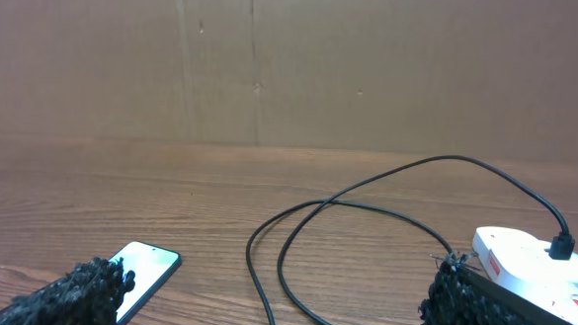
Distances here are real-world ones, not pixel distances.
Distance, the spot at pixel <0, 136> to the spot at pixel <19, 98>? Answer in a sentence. I get 0.109 m.
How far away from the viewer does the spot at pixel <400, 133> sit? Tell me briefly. 0.612 m.
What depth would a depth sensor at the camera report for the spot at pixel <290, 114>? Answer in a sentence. It's roughly 0.630 m from the lens.
